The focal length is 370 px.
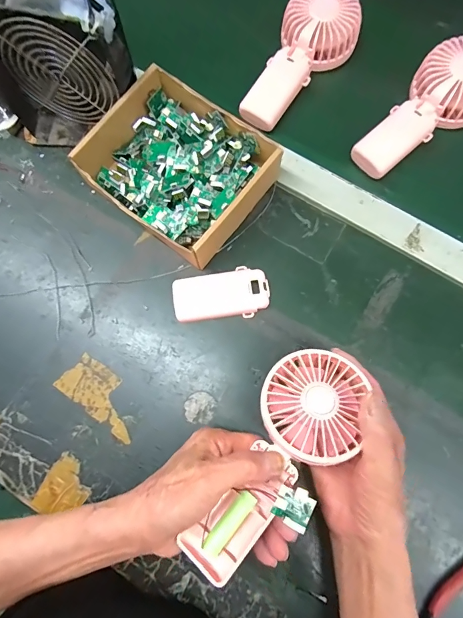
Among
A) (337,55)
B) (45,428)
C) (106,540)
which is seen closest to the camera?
(106,540)

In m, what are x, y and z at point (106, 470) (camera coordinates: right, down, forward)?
(-0.117, 0.151, 0.346)

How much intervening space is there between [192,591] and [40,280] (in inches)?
12.95

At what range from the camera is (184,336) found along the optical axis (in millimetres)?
373

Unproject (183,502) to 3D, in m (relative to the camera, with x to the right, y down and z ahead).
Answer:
(-0.032, 0.130, 0.249)

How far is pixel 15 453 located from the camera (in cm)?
35.1

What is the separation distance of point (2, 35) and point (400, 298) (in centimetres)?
44.1

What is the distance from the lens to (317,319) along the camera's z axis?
0.375m

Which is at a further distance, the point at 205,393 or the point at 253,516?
the point at 205,393

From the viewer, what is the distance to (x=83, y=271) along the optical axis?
0.388 m

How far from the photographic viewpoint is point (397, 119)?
0.397 metres

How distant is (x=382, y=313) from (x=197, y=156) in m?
0.247

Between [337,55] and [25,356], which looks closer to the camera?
[25,356]

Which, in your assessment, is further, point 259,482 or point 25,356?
point 25,356

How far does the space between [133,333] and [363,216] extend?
10.62 inches

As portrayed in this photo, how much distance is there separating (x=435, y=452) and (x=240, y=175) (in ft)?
1.067

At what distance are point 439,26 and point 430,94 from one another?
145 mm

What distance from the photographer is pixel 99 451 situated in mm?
349

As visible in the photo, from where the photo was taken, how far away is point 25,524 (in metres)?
0.278

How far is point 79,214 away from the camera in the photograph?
0.400 m

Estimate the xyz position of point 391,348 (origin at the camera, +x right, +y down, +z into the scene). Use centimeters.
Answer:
(16.0, 3.9, 36.7)

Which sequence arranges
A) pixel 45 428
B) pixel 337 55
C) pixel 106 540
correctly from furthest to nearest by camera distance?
pixel 337 55 > pixel 45 428 > pixel 106 540

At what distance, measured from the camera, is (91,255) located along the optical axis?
0.393m
